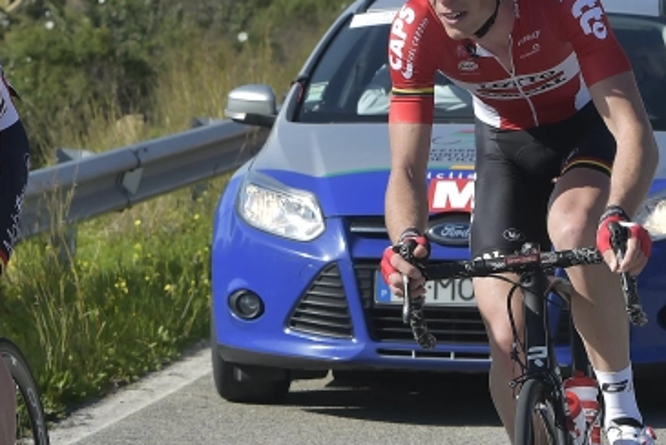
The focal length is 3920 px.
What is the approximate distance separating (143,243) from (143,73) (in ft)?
47.1

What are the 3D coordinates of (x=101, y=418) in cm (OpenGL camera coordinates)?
(-93, -79, -1576)

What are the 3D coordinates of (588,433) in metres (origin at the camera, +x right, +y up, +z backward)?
(0.62, -0.51, -9.55)

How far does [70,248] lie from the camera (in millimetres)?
19351

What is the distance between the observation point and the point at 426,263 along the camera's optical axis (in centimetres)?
895

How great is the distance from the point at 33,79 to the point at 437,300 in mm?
19802

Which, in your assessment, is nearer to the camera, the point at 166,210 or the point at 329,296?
the point at 329,296

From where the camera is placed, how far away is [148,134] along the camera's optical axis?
2916 cm

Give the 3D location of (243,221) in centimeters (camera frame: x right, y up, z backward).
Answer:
(-36, 0, -1600)

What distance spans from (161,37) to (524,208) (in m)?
29.6

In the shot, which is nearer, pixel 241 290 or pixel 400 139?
pixel 400 139

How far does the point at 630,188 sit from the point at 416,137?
722mm

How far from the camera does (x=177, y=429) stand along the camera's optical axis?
15.4 metres

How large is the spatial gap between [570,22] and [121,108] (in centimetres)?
2514

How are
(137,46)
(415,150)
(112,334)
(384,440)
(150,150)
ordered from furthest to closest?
1. (137,46)
2. (150,150)
3. (112,334)
4. (384,440)
5. (415,150)

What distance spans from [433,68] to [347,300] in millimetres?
5400

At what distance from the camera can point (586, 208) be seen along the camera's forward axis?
32.5ft

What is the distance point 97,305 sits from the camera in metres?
18.5

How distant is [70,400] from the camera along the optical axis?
53.9 feet

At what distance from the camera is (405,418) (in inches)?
625

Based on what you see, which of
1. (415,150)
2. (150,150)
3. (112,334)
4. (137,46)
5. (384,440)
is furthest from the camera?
(137,46)

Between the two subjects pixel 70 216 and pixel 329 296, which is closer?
pixel 329 296

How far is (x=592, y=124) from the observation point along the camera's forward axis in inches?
414
